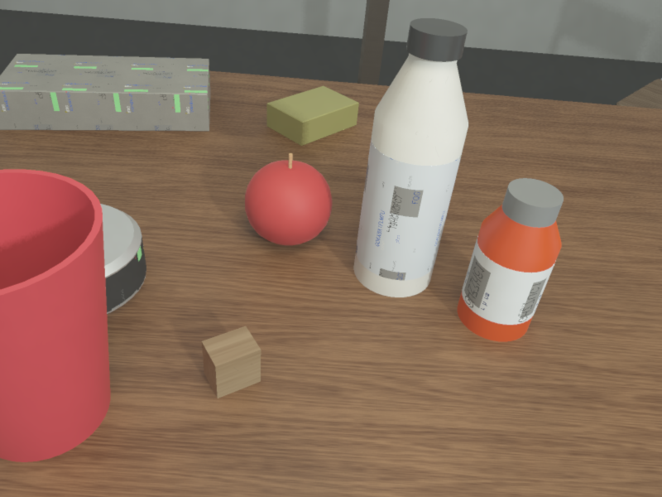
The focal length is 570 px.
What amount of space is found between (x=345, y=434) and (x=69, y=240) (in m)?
0.165

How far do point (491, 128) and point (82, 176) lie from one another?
39.8 cm

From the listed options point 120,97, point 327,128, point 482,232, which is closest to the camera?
point 482,232

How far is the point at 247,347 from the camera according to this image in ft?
0.987

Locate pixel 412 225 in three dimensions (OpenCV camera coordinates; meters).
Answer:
(0.049, -0.014, 0.344)

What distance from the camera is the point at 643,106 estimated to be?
1892mm

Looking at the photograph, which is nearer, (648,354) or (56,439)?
(56,439)

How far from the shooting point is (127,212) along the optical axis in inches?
16.93

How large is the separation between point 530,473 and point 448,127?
0.596 ft

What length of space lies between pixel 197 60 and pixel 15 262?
36.3 cm

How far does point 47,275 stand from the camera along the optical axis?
0.671 ft

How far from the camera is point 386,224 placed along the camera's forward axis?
1.140 ft

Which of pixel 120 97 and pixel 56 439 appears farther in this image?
pixel 120 97

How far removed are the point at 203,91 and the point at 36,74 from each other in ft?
0.503

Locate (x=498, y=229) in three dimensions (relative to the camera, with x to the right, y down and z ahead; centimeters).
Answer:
(9.4, -1.1, 32.2)

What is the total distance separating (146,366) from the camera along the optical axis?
318 mm

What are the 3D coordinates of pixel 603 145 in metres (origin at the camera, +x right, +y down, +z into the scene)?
(0.280, -0.106, 0.589)

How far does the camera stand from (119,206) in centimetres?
43.5

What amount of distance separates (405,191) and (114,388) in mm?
192

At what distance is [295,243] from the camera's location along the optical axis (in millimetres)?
397

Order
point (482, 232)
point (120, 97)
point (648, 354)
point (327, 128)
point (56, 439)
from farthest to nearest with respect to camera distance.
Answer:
point (327, 128)
point (120, 97)
point (648, 354)
point (482, 232)
point (56, 439)

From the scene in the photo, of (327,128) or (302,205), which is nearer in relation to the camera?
(302,205)

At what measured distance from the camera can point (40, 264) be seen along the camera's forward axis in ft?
0.919
